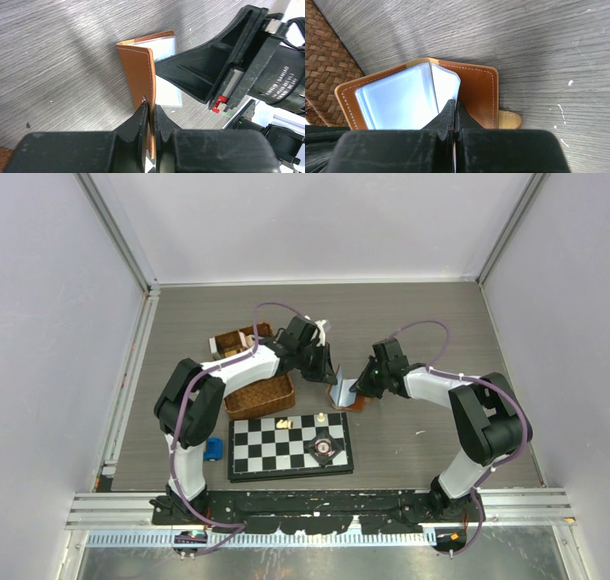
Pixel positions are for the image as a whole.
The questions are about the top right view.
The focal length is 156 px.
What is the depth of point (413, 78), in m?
0.15
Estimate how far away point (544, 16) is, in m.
0.09
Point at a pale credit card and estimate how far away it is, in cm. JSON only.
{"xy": [398, 97], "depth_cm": 13.9}
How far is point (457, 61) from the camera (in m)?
0.14
